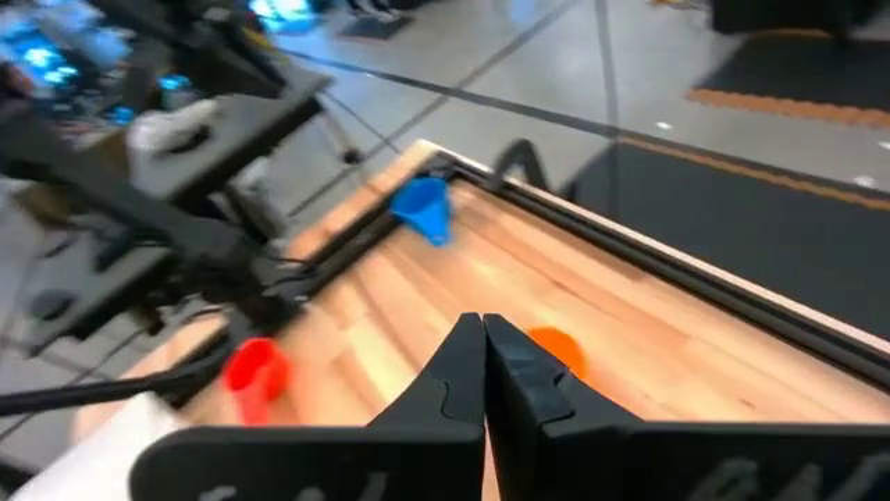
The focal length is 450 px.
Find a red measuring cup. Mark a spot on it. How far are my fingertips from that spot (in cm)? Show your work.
Where the fingertips would meet: pixel (484, 330), depth ≈ 10.9 cm
Red measuring cup: pixel (257, 366), depth ≈ 58.5 cm
Ahead = object depth - fingertip depth = 58.5 - 10.9 = 47.6 cm
Right of the fingertips ≈ -24.8 cm
Down from the fingertips ≈ 12.8 cm
Total distance = sqrt(ahead^2 + right^2 + down^2) = sqrt(47.6^2 + (-24.8)^2 + 12.8^2) = 55.2 cm
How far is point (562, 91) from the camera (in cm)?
243.2
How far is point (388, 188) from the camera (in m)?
0.805
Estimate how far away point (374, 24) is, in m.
4.936
